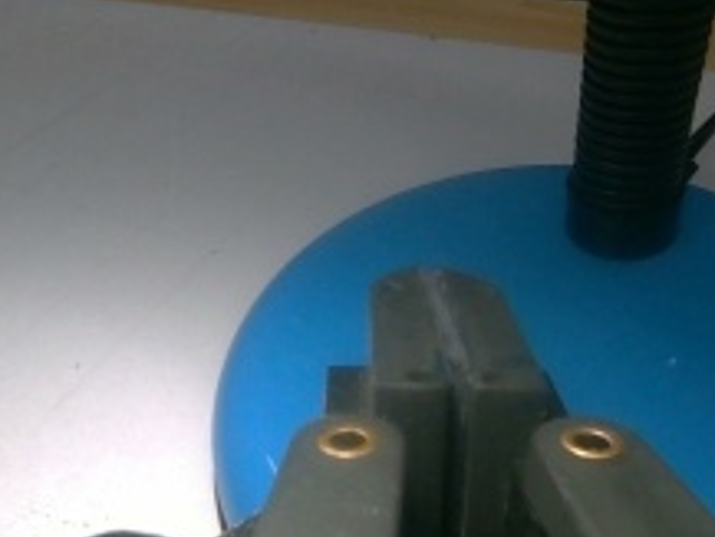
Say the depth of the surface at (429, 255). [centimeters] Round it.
17 centimeters.
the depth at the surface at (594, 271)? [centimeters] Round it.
15 centimeters.
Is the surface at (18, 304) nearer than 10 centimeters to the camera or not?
No.
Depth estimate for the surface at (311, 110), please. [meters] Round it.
0.28 meters.
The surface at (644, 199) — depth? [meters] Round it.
0.15 meters.
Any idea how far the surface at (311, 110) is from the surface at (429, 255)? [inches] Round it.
5 inches.
